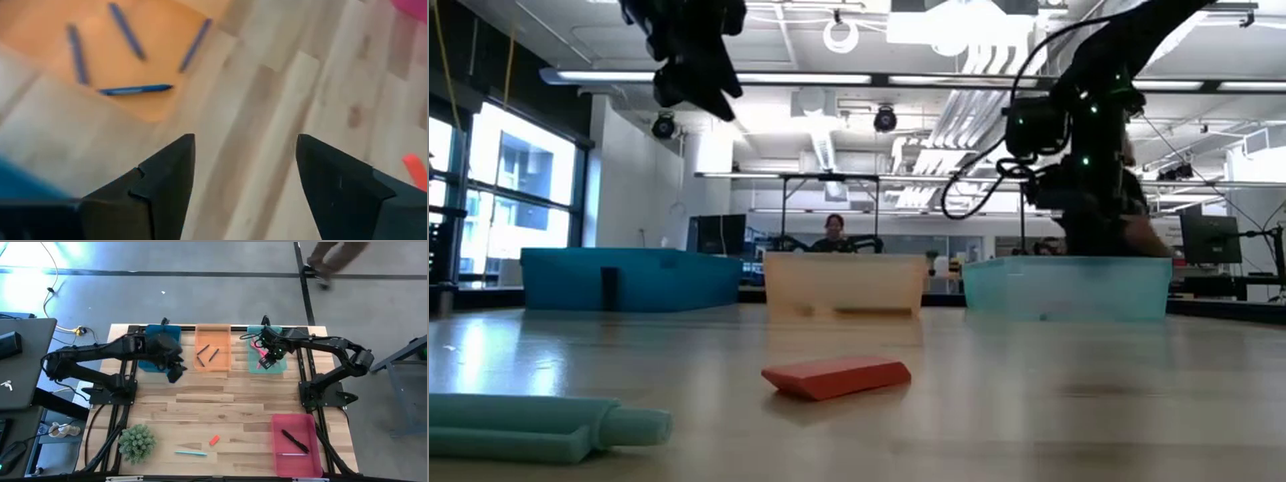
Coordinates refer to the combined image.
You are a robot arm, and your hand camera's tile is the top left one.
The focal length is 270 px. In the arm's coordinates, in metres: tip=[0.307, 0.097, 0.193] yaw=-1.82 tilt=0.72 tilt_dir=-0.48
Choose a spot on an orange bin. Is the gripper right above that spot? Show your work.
Orange bin: pixel (29, 1)
Spot straight below the gripper: (201, 179)
Gap right in the image: about -0.218 m
Gap up in the image: about 0.205 m
Image right, in the arm's axes = (cos(yaw), sin(yaw)) = (cos(-1.82), sin(-1.82)) = (-0.247, -0.969)
Image up, in the arm's axes = (-sin(yaw), cos(yaw)) = (0.969, -0.247)
Move = gap right * image right + gap up * image up = -0.218 * (-0.247, -0.969) + 0.205 * (0.969, -0.247) = (0.252, 0.161) m
Goal = tip + move = (0.307, 0.097) + (0.252, 0.161) = (0.559, 0.258) m
Distance to move = sqrt(0.252^2 + 0.161^2) = 0.299 m
Lined up (within 0.02 m)? 0.299 >= 0.02, so no
